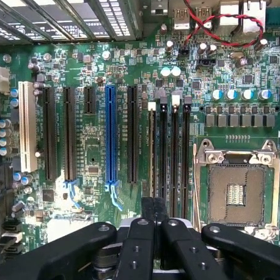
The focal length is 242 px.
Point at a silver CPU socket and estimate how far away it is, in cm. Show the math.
Pixel: (237, 191)
Endpoints: (194, 182), (279, 183)
Size in the image = sqrt((279 - 194)^2 + (183 - 182)^2) = 85 px
Real size ≈ 7.7 cm
Distance = focal length * real size / size in the image = 242 * 7.7 / 85 = 21.9 cm
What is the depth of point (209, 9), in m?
0.192
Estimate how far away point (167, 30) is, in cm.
21.6
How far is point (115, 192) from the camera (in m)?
0.223
